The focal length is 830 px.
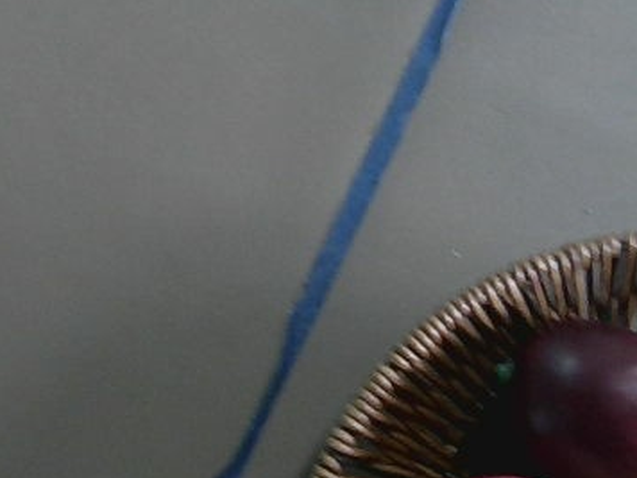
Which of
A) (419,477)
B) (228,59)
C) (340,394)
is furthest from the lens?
(228,59)

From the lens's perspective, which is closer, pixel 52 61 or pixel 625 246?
pixel 625 246

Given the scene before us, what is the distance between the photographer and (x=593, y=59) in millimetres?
317

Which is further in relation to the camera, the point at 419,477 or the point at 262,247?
the point at 262,247

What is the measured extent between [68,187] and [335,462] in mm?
154

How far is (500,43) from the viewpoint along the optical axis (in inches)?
12.61

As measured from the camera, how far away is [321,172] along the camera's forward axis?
31.9 centimetres

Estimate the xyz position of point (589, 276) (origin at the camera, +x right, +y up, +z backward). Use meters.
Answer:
(0.087, -0.012, -0.266)

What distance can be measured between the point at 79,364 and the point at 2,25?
0.461 feet

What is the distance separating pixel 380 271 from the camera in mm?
311

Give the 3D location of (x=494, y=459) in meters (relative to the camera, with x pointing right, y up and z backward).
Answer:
(0.060, -0.076, -0.280)

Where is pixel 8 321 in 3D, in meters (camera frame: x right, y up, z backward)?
(-0.120, -0.032, -0.320)

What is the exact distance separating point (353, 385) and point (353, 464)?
0.05m

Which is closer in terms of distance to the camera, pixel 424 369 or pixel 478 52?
pixel 424 369

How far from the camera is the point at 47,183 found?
327mm

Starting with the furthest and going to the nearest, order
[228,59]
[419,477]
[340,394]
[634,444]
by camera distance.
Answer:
1. [228,59]
2. [340,394]
3. [419,477]
4. [634,444]

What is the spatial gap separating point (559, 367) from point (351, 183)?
11.0 cm

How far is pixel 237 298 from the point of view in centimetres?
31.4

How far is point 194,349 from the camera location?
0.31 m

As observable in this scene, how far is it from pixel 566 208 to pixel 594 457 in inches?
4.10

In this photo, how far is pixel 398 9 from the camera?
32.6 centimetres

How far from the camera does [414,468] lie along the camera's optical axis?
0.28 m

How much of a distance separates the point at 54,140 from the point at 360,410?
0.17 m
